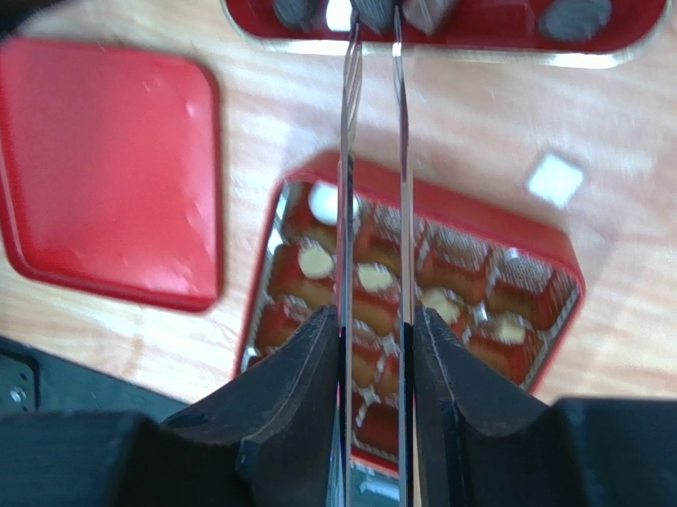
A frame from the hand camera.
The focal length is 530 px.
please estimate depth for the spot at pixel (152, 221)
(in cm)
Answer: 40.0cm
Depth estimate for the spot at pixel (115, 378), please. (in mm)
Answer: 476mm
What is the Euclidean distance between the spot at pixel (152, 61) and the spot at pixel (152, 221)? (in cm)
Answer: 11.4cm
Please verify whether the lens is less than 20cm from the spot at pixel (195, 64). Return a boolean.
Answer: false
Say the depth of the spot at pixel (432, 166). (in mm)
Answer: 328mm
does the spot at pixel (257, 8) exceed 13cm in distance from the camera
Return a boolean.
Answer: true
